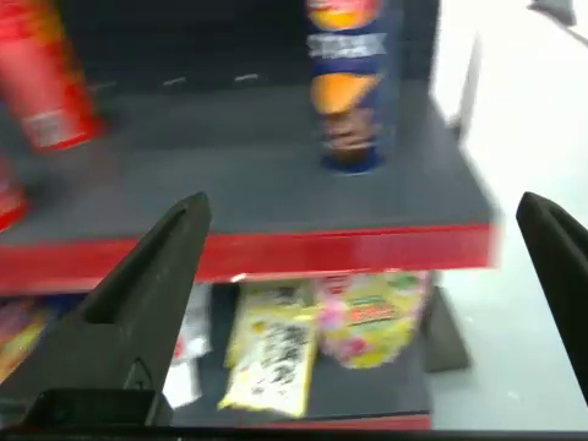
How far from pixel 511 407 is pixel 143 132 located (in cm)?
123.7

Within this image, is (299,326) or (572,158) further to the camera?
(572,158)

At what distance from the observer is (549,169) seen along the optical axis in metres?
1.859

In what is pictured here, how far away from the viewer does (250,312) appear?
0.774 meters

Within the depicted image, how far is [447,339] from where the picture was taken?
1.265 meters

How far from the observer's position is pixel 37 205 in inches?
15.88

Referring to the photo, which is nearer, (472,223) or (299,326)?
(472,223)

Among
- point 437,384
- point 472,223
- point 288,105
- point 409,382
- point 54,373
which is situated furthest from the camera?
point 437,384

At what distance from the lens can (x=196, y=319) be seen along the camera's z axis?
2.462ft

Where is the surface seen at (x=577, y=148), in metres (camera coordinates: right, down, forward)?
(1.474, -0.373, 1.948)

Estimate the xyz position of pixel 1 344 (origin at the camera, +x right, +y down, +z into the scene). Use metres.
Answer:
(-0.504, 0.216, 0.745)

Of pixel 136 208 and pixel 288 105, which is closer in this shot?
pixel 136 208

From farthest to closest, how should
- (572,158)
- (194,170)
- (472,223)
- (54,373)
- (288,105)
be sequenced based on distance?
(572,158) → (288,105) → (194,170) → (472,223) → (54,373)

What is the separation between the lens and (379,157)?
1.316ft

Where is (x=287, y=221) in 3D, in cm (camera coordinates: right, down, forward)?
(-0.5, 0.1, 35.1)

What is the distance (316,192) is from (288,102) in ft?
0.660

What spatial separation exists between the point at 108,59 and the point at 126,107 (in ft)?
0.211

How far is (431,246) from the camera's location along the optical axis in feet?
1.135

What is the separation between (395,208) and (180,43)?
1.226 ft

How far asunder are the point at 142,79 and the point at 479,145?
74.52 inches

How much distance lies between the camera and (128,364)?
78 mm

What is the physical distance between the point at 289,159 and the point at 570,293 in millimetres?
353

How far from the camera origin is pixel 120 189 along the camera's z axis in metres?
0.412
